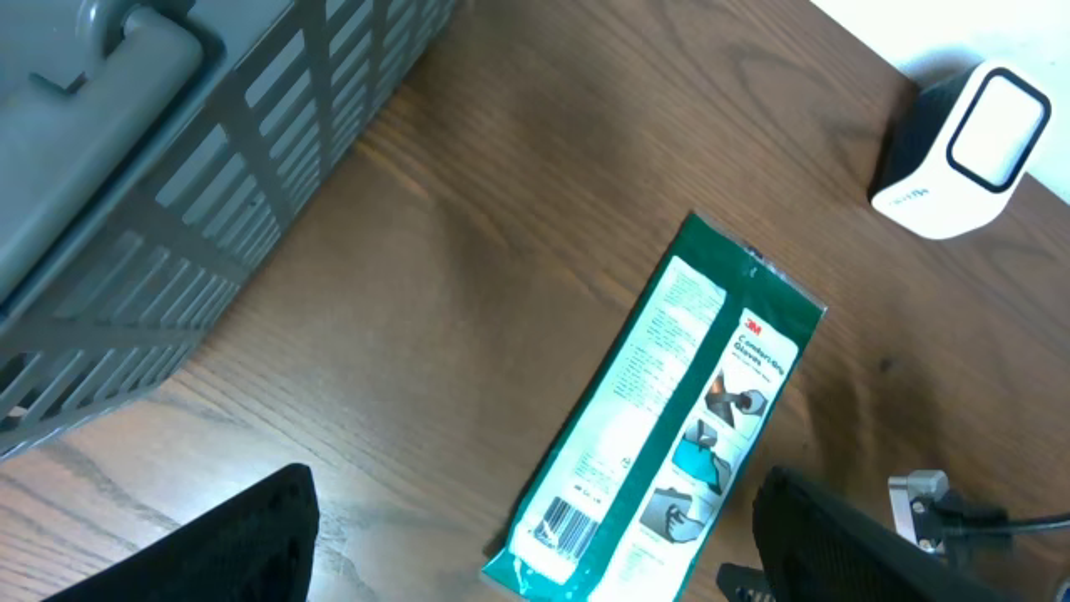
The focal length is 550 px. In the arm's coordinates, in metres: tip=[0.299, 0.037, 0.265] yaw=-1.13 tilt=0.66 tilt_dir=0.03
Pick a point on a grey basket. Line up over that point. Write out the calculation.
Grey basket: pixel (127, 273)
Going straight down, the gripper lands at: (410, 409)
Gap right in the image: about -0.094 m
Gap up in the image: about 0.048 m
Image right, in the arm's axes = (cos(yaw), sin(yaw)) = (cos(-1.13), sin(-1.13)) = (0.427, -0.904)
Image up, in the arm's axes = (-sin(yaw), cos(yaw)) = (0.904, 0.427)
Move = gap right * image right + gap up * image up = -0.094 * (0.427, -0.904) + 0.048 * (0.904, 0.427) = (0.003, 0.105) m
Target = tip + move = (0.299, 0.037) + (0.003, 0.105) = (0.302, 0.142) m
Distance to move = sqrt(0.003^2 + 0.105^2) = 0.105 m
Lined up before moving (within 0.02 m)? 0.105 >= 0.02, so no
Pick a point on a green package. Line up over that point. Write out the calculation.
Green package: pixel (614, 520)
Going straight down, the gripper lands at: (410, 409)
Gap right in the image: about 0.137 m
Gap up in the image: about -0.076 m
Image right, in the arm's axes = (cos(yaw), sin(yaw)) = (cos(-1.13), sin(-1.13)) = (0.427, -0.904)
Image up, in the arm's axes = (-sin(yaw), cos(yaw)) = (0.904, 0.427)
Move = gap right * image right + gap up * image up = 0.137 * (0.427, -0.904) + (-0.076) * (0.904, 0.427) = (-0.010, -0.156) m
Target = tip + move = (0.299, 0.037) + (-0.010, -0.156) = (0.289, -0.119) m
Distance to move = sqrt((-0.010)^2 + (-0.156)^2) = 0.156 m
Lined up before moving (within 0.02 m)? 0.156 >= 0.02, so no
